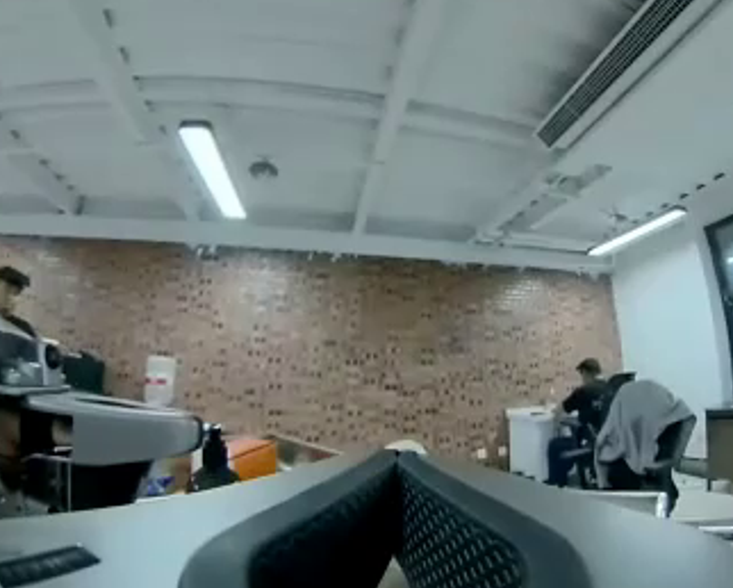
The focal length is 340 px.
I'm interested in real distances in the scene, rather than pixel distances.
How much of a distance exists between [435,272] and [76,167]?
4977 mm

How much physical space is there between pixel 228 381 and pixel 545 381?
14.350ft

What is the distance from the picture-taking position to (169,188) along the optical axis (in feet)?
13.240

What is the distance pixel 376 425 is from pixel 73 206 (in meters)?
5.214

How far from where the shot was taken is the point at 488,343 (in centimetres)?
467.4

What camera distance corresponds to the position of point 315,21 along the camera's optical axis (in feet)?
6.473

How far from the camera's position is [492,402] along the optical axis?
4458 mm

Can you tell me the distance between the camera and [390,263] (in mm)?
4719

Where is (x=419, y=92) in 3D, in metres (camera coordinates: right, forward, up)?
(0.441, 2.614, 1.708)

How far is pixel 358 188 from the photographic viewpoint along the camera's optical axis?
162.05 inches

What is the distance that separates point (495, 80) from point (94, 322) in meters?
5.266

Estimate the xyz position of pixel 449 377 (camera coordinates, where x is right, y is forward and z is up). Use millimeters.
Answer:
(1097, 4438, -1116)

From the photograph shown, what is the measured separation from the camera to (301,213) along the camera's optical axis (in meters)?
4.749

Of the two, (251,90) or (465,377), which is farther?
(465,377)

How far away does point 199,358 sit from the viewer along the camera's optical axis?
3965 millimetres

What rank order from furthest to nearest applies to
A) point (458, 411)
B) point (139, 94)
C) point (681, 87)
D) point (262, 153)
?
point (458, 411) > point (262, 153) > point (139, 94) > point (681, 87)

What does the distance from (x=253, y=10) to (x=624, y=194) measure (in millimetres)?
4646

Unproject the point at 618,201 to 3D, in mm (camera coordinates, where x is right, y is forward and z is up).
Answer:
(3431, 3920, 1240)

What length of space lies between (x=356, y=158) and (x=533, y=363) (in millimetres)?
3801

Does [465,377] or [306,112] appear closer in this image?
[306,112]

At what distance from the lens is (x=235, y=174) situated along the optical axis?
3808mm

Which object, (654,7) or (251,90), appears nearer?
(654,7)

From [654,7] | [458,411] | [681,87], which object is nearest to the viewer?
[654,7]
